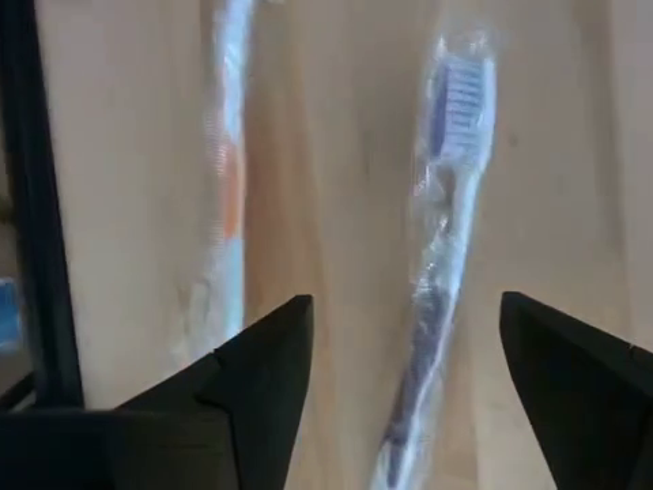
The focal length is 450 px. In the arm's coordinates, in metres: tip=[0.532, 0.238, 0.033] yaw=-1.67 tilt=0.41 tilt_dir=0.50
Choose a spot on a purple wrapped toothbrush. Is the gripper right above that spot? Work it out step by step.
Purple wrapped toothbrush: pixel (437, 233)
Spot straight below the gripper: (428, 299)
Error right in the picture ≈ 0.003 m
Error up in the picture ≈ 0.020 m
Picture right, in the arm's axes = (cos(yaw), sin(yaw)) = (cos(-1.67), sin(-1.67)) = (-0.099, -0.995)
Picture up, in the arm's axes = (-sin(yaw), cos(yaw)) = (0.995, -0.099)
Move = error right × picture right + error up × picture up = 0.003 × (-0.099, -0.995) + 0.020 × (0.995, -0.099) = (0.020, -0.005) m
Target = tip + move = (0.532, 0.238) + (0.020, -0.005) = (0.552, 0.233) m
Length of the move = √(0.020² + (-0.005)²) = 0.021 m
Lined up (within 0.02 m)? 0.021 ≥ 0.02, so no
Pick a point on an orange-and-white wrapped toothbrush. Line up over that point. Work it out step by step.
Orange-and-white wrapped toothbrush: pixel (225, 162)
Spot straight below the gripper: (428, 299)
Error right in the picture ≈ -0.066 m
Error up in the picture ≈ 0.044 m
Picture right, in the arm's axes = (cos(yaw), sin(yaw)) = (cos(-1.67), sin(-1.67)) = (-0.099, -0.995)
Picture up, in the arm's axes = (-sin(yaw), cos(yaw)) = (0.995, -0.099)
Move = error right × picture right + error up × picture up = -0.066 × (-0.099, -0.995) + 0.044 × (0.995, -0.099) = (0.050, 0.061) m
Target = tip + move = (0.532, 0.238) + (0.050, 0.061) = (0.582, 0.299) m
Length of the move = √(0.050² + 0.061²) = 0.079 m
Lined up to begin with (within 0.02 m)? 0.079 ≥ 0.02, so no
